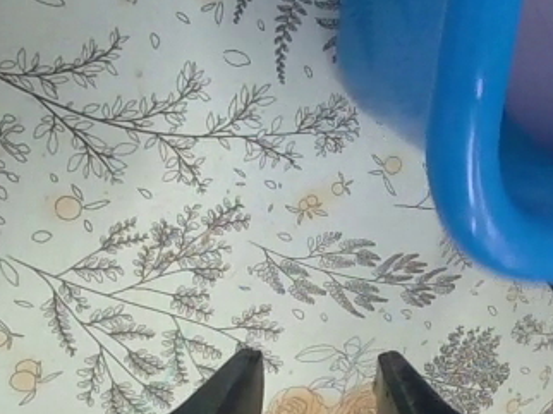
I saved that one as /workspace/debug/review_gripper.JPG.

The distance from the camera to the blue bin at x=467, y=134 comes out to 134 millimetres.
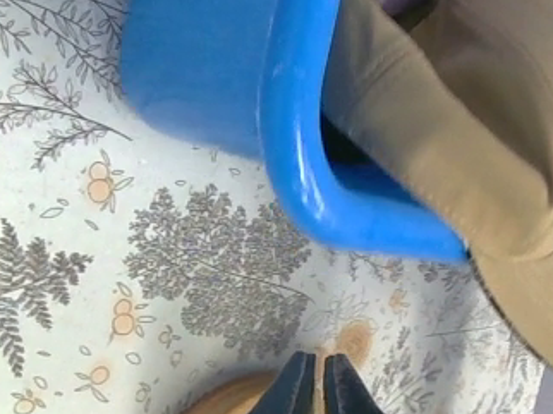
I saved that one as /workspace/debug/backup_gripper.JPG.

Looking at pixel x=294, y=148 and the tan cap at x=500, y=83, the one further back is the tan cap at x=500, y=83.
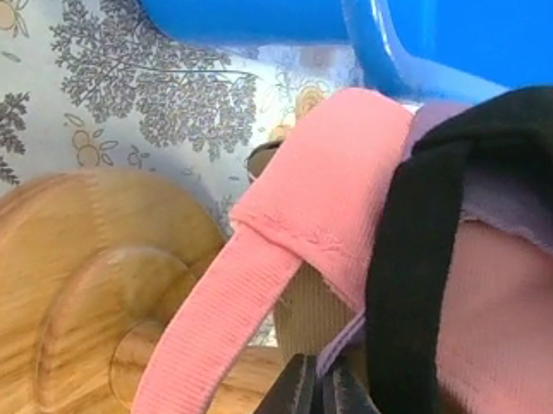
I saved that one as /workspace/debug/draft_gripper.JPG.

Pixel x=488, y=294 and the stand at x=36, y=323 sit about 157 millimetres from each other.
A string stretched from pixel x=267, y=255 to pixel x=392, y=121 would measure 44 millimetres.
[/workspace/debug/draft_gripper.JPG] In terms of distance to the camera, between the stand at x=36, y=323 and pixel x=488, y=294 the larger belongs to the stand at x=36, y=323.
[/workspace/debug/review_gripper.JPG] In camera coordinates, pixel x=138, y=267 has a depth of 262 millimetres.
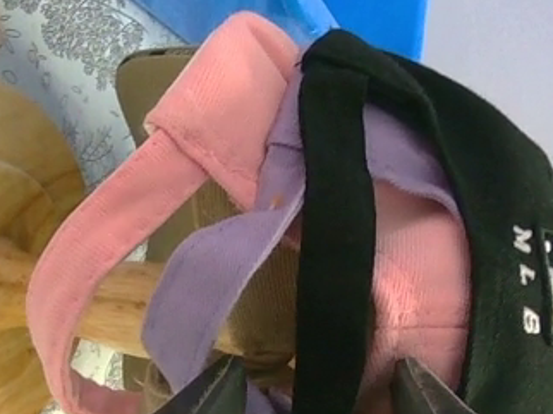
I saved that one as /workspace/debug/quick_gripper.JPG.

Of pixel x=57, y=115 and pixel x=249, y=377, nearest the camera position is pixel x=249, y=377.
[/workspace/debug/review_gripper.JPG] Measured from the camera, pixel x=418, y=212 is 304 millimetres away.
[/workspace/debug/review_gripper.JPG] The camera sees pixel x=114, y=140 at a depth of 248 millimetres.
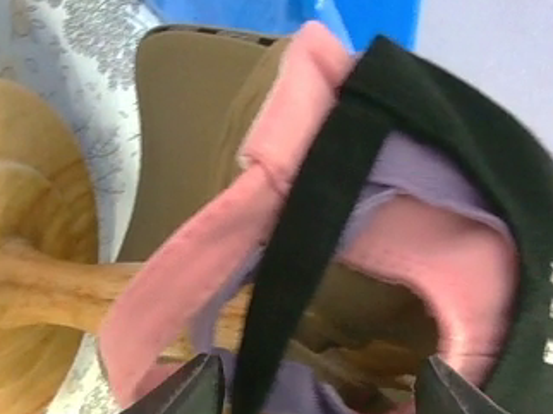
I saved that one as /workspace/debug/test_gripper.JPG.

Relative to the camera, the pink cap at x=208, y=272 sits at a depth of 169 millimetres.
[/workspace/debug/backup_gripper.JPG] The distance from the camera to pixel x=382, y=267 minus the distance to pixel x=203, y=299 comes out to 109 millimetres.
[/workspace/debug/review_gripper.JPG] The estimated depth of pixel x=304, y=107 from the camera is 272 millimetres.
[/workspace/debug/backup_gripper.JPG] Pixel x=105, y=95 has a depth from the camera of 276 millimetres.
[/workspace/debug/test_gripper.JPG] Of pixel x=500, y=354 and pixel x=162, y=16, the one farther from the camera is pixel x=162, y=16.
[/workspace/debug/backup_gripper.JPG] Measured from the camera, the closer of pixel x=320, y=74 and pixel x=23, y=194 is pixel x=320, y=74.
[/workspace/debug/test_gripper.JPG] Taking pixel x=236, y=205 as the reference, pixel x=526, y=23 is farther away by 669 millimetres.
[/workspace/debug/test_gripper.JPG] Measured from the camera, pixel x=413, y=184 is 167 millimetres away.
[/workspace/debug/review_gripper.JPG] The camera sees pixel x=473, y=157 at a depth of 134 millimetres.
